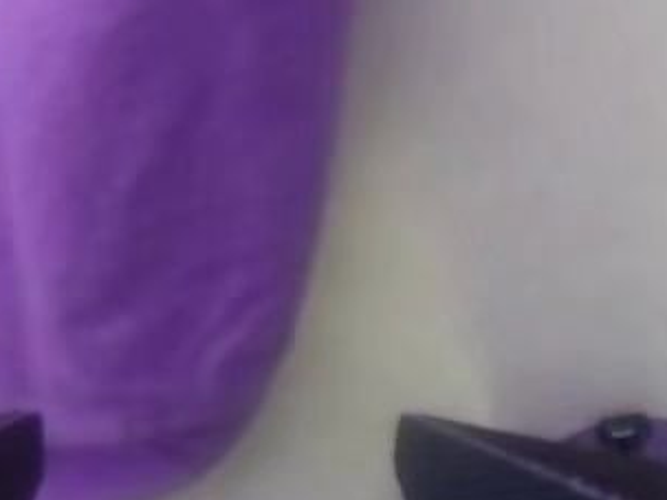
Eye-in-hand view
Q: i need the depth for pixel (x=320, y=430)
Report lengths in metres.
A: From the viewpoint of this photo, pixel (x=320, y=430) is 0.20m away.
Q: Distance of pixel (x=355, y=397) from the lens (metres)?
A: Pixel (x=355, y=397) is at a depth of 0.18m.
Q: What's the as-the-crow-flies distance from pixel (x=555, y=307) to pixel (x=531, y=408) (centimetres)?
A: Measured in 3D, the distance from pixel (x=555, y=307) to pixel (x=531, y=408) is 4cm.
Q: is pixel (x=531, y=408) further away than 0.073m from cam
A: yes
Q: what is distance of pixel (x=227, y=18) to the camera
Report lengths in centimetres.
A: The camera is separated from pixel (x=227, y=18) by 9cm.
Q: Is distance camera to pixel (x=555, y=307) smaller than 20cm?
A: yes
